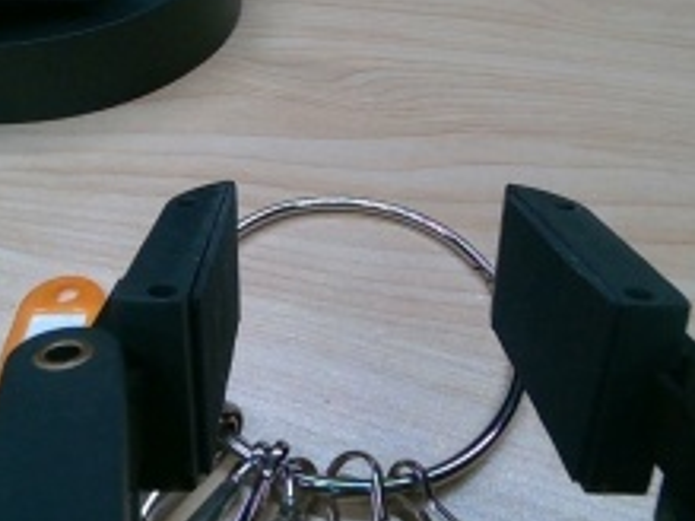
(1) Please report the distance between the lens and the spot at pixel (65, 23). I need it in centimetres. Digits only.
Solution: 26.1
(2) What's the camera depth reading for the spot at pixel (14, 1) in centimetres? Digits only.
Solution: 25.1
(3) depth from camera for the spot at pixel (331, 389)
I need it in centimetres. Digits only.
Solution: 16.1
